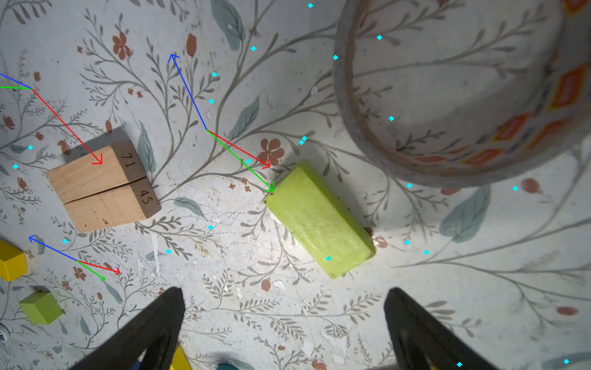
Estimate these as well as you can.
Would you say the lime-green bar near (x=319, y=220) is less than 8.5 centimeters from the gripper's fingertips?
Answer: yes
